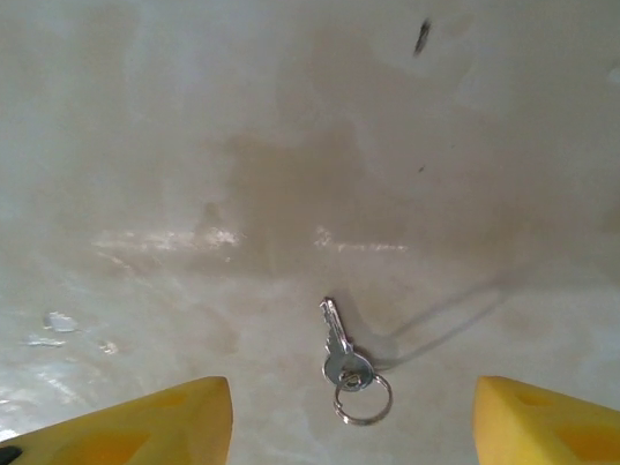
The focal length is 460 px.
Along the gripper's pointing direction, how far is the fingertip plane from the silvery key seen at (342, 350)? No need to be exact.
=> About 3 cm.
